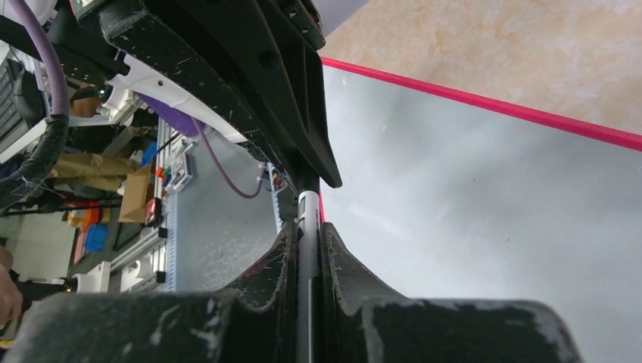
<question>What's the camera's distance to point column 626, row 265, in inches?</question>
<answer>approximately 7.0in</answer>
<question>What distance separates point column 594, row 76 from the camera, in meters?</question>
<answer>approximately 0.379m</answer>
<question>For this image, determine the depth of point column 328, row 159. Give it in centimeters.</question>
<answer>approximately 17.9cm</answer>
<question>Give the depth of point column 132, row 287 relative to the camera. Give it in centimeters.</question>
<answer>approximately 88.9cm</answer>
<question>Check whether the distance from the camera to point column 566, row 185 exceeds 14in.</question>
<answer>no</answer>
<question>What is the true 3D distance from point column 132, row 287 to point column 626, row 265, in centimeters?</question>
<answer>approximately 101.7cm</answer>
